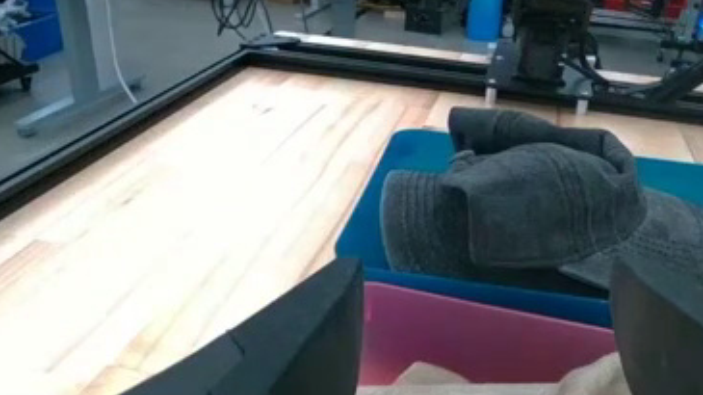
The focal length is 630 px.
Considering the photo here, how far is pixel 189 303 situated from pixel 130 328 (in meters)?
0.038

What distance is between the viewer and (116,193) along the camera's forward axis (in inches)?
21.66

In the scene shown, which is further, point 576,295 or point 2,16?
point 2,16

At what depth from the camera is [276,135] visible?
0.672 metres

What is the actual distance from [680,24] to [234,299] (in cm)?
354.4

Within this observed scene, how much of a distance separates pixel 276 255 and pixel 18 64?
3600mm

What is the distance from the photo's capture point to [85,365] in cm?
37.0

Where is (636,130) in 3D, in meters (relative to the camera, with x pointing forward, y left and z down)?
(0.717, -0.346, -0.082)

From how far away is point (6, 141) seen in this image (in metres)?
3.103

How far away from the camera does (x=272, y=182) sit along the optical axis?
0.574 meters

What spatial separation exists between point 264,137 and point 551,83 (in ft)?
1.145

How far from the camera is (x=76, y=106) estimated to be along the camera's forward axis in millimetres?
3349

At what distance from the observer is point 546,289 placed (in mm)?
352

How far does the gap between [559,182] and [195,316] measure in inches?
9.38

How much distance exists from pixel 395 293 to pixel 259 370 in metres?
0.297

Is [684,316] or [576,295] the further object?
[576,295]

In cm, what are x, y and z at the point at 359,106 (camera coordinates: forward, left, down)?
(76.0, -1.1, -11.0)

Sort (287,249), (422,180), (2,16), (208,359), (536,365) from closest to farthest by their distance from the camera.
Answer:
(208,359), (536,365), (422,180), (287,249), (2,16)

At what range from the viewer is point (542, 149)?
1.199ft

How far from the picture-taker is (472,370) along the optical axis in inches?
13.69

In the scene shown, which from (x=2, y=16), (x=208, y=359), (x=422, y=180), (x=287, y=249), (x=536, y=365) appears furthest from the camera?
(x=2, y=16)

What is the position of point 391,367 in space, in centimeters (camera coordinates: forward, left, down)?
(36.3, -2.4, 9.8)
